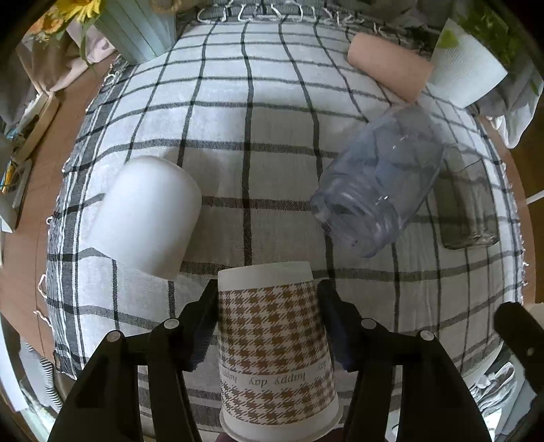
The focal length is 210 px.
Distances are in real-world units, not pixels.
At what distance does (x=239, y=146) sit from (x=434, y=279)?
0.709 feet

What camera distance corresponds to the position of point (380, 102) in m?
0.190

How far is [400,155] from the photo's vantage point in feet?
0.338

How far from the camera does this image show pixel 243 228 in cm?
15.3

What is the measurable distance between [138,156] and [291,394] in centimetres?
21.8

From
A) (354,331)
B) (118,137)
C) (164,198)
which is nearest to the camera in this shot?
(354,331)

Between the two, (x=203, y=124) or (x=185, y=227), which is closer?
(x=185, y=227)

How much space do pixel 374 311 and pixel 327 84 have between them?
24.0cm

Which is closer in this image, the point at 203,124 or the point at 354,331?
the point at 354,331

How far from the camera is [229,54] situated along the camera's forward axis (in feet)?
0.671

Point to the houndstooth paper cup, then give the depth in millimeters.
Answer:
(275, 354), 78 millimeters

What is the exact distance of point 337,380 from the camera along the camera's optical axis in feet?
0.418

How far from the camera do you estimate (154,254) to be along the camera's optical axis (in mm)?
98

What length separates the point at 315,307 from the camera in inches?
3.72

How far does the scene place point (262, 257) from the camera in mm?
148

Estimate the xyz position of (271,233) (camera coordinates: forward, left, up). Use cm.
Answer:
(15.3, -0.2, -0.2)

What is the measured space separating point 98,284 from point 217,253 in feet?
0.398

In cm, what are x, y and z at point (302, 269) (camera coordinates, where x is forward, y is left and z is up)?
(9.7, -1.6, -1.8)
